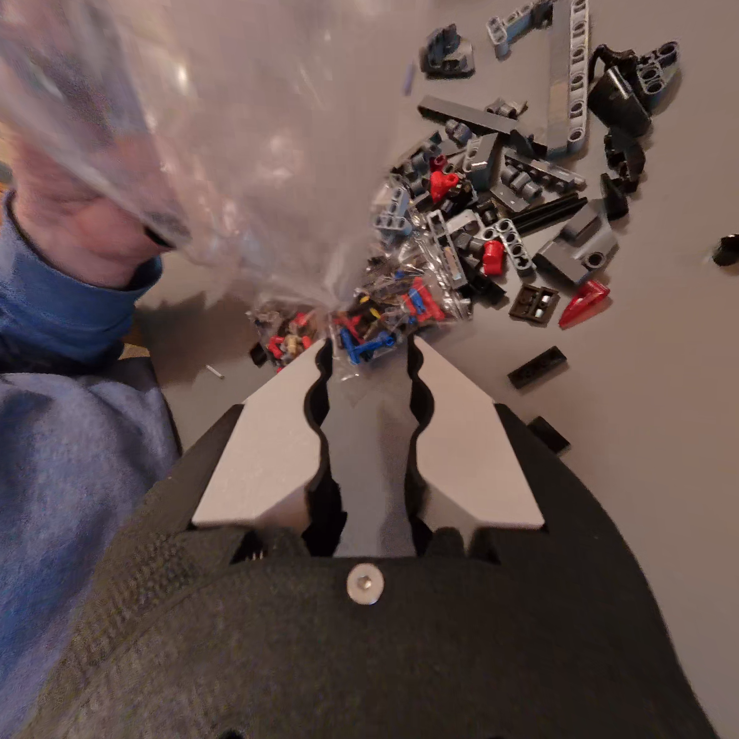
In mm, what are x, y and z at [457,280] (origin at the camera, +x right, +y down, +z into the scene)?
(46, -46, 161)

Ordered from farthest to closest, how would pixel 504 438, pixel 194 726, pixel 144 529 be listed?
pixel 504 438 > pixel 144 529 > pixel 194 726

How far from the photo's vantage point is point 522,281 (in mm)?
155

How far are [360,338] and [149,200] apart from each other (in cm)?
11.5

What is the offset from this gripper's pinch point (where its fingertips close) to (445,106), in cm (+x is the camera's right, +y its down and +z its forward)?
(4.6, -14.8, 3.9)

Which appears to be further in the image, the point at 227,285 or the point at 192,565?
the point at 227,285

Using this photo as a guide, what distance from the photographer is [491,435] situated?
82 mm

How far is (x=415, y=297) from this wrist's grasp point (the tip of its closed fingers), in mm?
39

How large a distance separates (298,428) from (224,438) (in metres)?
0.019

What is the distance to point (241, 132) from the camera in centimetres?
7.0

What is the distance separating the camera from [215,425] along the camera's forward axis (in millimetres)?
85

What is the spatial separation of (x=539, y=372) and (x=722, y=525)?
0.076 metres

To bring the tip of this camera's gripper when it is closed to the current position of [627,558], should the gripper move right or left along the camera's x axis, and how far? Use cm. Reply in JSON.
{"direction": "right", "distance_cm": 4.7}

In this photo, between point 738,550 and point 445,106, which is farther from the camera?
point 445,106

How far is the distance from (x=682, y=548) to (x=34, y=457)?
0.345 meters

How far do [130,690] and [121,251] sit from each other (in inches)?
9.76

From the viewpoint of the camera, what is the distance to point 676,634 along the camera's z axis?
10.5 centimetres

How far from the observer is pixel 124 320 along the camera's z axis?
28.7cm

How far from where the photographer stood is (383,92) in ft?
0.236

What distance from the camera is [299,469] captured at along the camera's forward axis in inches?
2.86

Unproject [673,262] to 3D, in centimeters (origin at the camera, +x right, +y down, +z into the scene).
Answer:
(12.4, -4.4, 12.6)

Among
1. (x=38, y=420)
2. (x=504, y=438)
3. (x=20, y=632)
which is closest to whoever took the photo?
(x=504, y=438)

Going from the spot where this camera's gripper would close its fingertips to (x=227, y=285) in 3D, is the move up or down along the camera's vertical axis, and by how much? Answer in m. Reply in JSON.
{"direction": "up", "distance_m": 0.063}

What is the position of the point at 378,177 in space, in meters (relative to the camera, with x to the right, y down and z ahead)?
(0.003, -0.056, 0.090)

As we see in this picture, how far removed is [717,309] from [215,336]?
315 millimetres

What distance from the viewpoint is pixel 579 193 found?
150 millimetres
